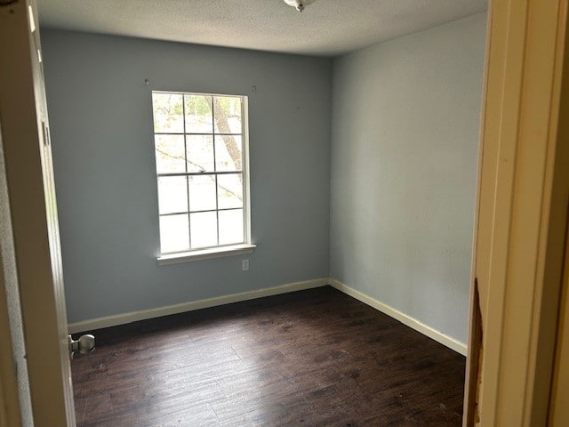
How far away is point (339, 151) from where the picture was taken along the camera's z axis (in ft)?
13.9

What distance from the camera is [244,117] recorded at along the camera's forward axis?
12.8ft

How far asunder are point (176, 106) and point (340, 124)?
1.61m

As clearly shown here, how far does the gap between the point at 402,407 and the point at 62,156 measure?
2994mm

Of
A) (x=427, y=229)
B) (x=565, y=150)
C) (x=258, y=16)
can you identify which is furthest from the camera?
(x=427, y=229)

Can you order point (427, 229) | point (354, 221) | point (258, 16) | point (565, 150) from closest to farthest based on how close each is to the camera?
point (565, 150) < point (258, 16) < point (427, 229) < point (354, 221)

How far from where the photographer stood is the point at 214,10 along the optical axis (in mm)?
2635

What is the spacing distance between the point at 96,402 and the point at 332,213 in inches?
110

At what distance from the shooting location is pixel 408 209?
345cm

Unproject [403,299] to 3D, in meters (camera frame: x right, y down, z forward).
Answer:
(1.04, 0.75, 3.61)

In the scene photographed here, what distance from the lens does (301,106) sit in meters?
4.12

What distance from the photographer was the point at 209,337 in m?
3.34

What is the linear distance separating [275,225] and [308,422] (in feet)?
7.09

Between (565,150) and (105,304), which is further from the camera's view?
(105,304)

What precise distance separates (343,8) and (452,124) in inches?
44.4

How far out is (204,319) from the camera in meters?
3.68

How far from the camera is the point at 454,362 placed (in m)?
2.94

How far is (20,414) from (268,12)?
2661 millimetres

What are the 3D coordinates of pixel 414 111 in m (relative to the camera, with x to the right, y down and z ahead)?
(1.04, -0.81, 3.29)

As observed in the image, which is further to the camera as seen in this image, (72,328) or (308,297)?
(308,297)

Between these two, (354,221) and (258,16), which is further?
(354,221)

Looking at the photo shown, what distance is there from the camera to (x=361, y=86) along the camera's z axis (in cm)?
384

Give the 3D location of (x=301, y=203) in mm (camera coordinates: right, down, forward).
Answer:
(180, -106, 4285)
